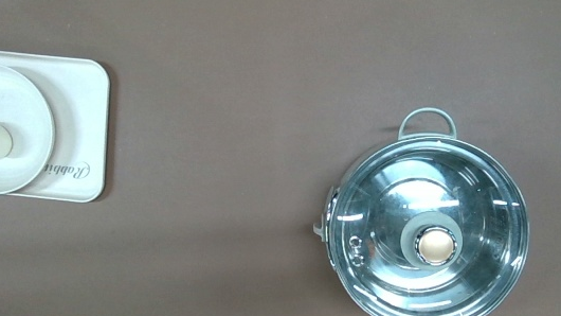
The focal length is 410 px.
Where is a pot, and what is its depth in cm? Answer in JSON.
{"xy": [422, 229], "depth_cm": 45.6}
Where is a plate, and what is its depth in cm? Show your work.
Position in the image: (22, 110)
Edge pixels: (25, 76), (25, 186)
Size in the image = 186 − 76 = 110 px
Real size ≈ 16.9 cm
Distance = focal length × real size ÷ size in the image = 410 × 16.9 ÷ 110 = 63.0 cm
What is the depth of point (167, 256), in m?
0.649
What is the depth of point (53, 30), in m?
0.626
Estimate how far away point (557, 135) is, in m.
0.606
